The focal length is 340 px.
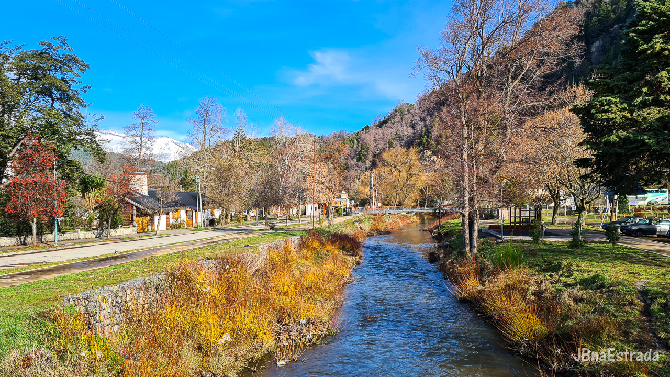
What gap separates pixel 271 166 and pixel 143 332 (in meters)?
51.0

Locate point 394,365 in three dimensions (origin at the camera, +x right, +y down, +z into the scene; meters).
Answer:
(1.44, 4.25, 8.12)

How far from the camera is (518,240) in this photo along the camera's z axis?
2016 centimetres

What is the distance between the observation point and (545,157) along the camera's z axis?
22.1 m

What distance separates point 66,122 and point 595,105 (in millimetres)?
36542

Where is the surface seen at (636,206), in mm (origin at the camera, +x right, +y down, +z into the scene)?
(42996, 2578, 48312)

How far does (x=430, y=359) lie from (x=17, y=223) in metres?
30.9

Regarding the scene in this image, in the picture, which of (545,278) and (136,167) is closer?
(545,278)

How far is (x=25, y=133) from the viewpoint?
86.0ft

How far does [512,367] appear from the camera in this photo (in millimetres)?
7895

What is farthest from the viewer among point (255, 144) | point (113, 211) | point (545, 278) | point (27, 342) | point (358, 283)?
point (255, 144)

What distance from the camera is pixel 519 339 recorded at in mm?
8586

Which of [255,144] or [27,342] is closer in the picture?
[27,342]

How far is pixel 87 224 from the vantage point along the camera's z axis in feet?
114

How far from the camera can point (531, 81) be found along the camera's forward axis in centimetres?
1839

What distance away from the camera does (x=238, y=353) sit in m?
7.59

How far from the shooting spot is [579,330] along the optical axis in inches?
293

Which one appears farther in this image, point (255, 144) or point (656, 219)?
point (255, 144)

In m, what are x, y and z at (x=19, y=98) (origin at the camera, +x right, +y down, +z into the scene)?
(-23.42, -6.66, 25.09)

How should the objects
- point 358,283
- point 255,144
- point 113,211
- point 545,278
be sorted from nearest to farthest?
point 545,278
point 358,283
point 113,211
point 255,144

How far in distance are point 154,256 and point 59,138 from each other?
20788 mm

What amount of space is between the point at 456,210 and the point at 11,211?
2912 centimetres

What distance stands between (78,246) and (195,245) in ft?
32.3
